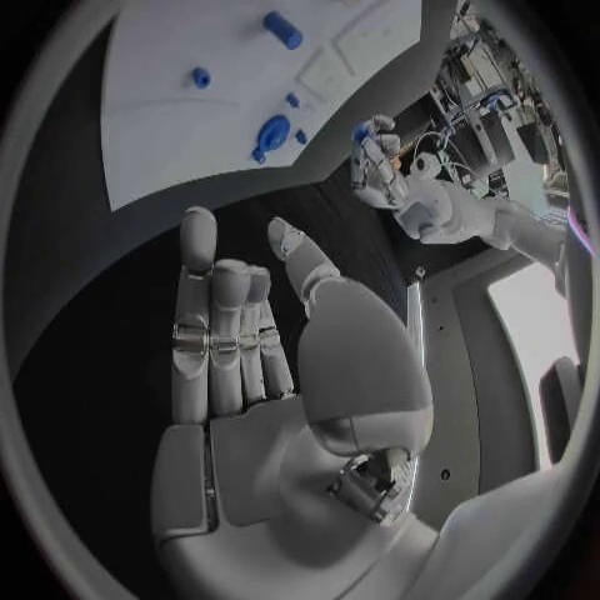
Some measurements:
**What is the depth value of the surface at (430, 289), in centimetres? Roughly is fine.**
223

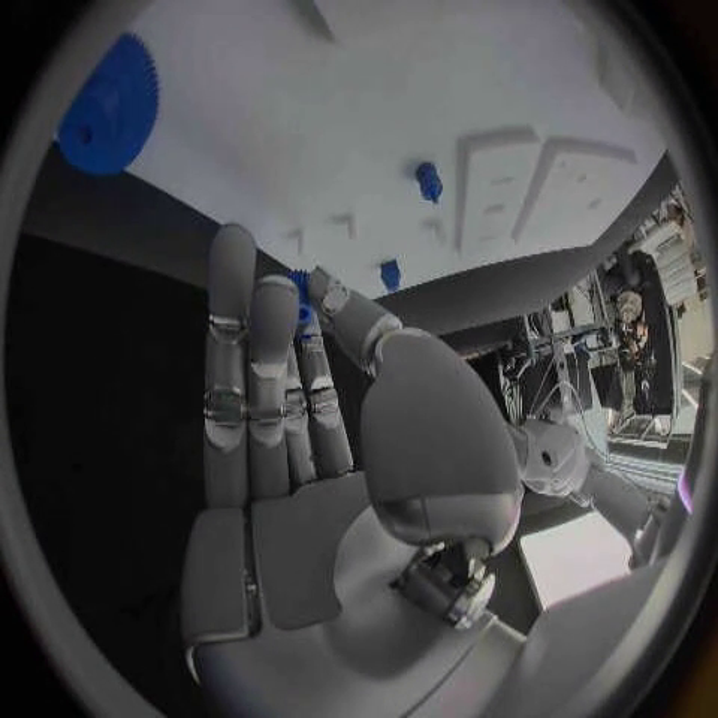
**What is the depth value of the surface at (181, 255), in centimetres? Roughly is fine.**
13

